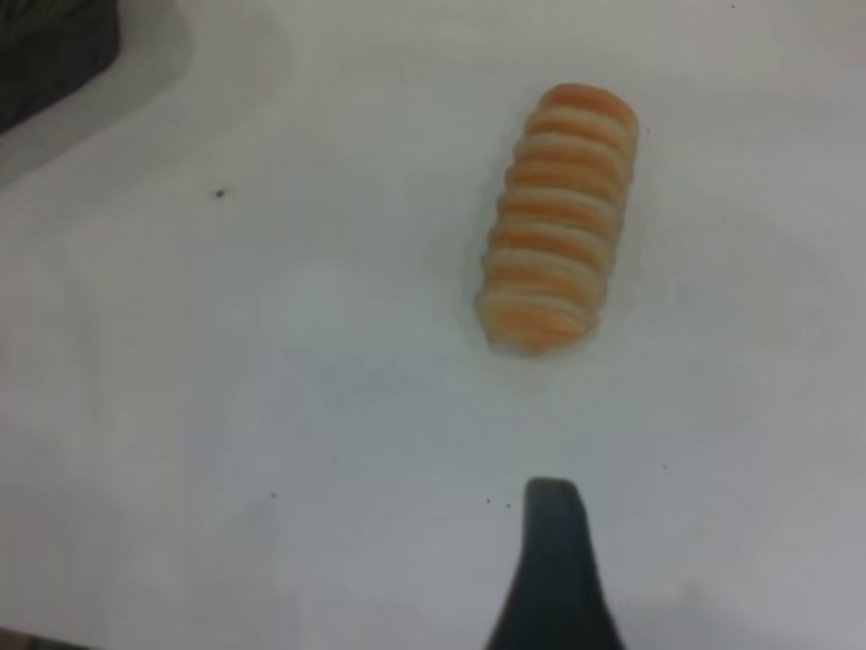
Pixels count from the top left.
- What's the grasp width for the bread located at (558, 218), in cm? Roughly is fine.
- roughly 6 centimeters
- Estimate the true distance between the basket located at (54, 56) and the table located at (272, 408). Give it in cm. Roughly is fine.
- 24 centimeters or so.
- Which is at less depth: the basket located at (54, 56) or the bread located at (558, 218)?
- Pretty sure it's the bread.
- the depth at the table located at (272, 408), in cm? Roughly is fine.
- I'd say 43 centimeters.
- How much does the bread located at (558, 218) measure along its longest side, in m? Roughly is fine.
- That's around 0.14 meters.
